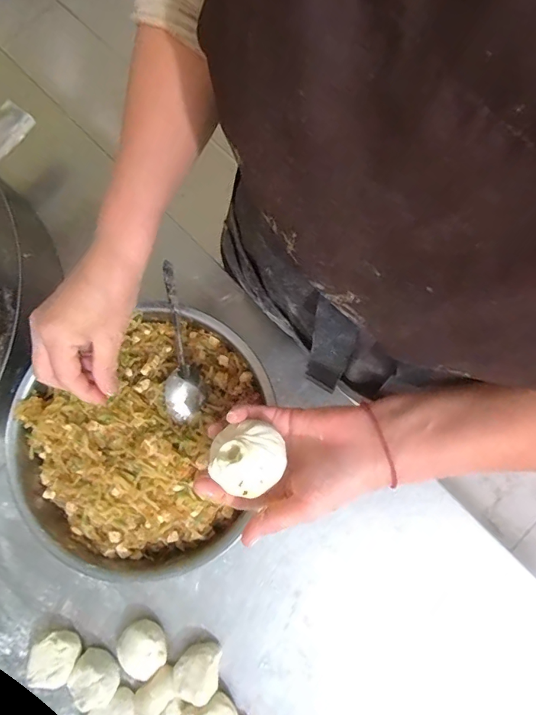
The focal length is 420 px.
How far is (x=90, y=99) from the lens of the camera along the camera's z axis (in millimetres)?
1427

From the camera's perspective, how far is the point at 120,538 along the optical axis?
1.325ft

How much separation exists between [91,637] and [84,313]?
1.158 ft

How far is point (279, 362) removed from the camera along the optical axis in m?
0.494

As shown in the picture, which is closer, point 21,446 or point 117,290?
point 117,290

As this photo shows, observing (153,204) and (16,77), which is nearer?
(153,204)

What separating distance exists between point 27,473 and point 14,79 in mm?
476

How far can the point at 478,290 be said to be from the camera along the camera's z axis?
18.3 centimetres

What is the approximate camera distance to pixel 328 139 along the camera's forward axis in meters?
0.191

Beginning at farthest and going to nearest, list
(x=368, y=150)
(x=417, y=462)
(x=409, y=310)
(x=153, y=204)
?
1. (x=153, y=204)
2. (x=417, y=462)
3. (x=409, y=310)
4. (x=368, y=150)

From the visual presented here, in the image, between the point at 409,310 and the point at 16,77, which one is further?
the point at 16,77

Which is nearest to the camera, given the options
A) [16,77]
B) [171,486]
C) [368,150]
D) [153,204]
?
[368,150]

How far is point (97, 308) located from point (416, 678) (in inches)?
19.75

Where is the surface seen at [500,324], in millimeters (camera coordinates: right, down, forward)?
(104, -15, 189)

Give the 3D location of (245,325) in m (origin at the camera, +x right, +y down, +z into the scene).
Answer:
(-0.027, -0.038, 0.508)

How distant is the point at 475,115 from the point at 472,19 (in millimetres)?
28

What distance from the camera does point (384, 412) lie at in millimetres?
309

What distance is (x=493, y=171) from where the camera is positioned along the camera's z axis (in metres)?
0.157

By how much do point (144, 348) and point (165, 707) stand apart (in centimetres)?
35.3

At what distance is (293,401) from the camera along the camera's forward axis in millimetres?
486

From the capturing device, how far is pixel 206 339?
438mm

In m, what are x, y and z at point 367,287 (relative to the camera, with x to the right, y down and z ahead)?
(0.051, -0.036, 0.219)

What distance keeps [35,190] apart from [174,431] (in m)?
0.413
